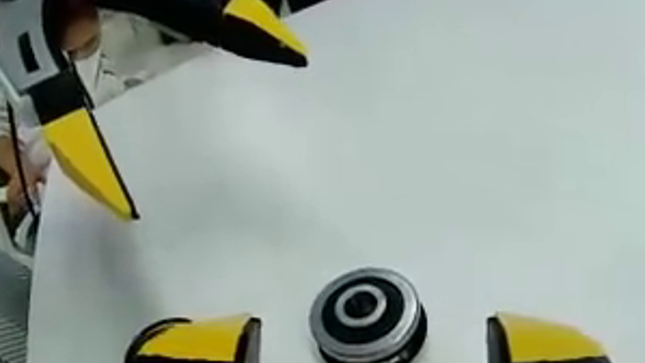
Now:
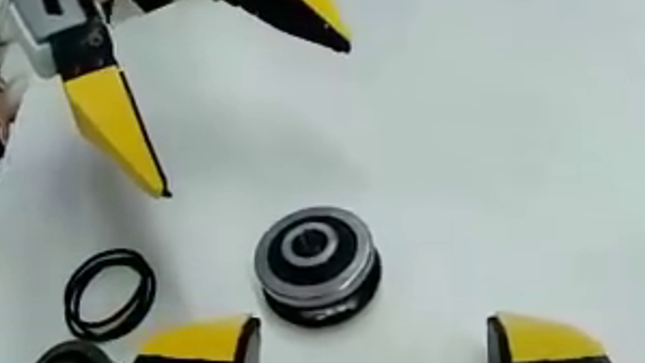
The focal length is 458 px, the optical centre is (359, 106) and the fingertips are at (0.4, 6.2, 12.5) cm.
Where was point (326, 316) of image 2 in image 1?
out of view
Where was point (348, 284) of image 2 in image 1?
[399, 339]
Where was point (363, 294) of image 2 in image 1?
[412, 346]
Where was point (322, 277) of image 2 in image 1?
[374, 335]
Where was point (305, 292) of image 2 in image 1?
[359, 350]
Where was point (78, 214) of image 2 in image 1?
[115, 273]
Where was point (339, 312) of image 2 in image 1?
out of view
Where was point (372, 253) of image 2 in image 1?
[418, 309]
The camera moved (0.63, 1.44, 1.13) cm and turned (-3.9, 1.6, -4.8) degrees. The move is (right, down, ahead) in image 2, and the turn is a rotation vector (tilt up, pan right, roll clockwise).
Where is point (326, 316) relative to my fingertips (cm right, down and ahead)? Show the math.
Match in image 1: out of view, so can't triangulate
Estimated depth ≈ 13.7 cm
Right of the camera ≈ -1.1 cm
Down from the camera ≈ 6.8 cm
Offset = (right, down, depth) − fingertips = (-1.1, 6.8, 13.7) − (0.4, 6.2, 12.5) = (-1.5, 0.6, 1.2) cm
Would closing now pinch that exact spot? maybe
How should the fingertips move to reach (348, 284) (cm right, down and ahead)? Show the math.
Match in image 1: (399, 339)
Lens distortion: too large to triangulate
Estimated depth ≈ 13.8 cm
Right of the camera ≈ -0.4 cm
Down from the camera ≈ 5.6 cm
Offset = (right, down, depth) − fingertips = (-0.4, 5.6, 13.8) − (0.4, 6.2, 12.5) = (-0.8, -0.6, 1.3) cm
Would closing now pinch that exact spot? maybe
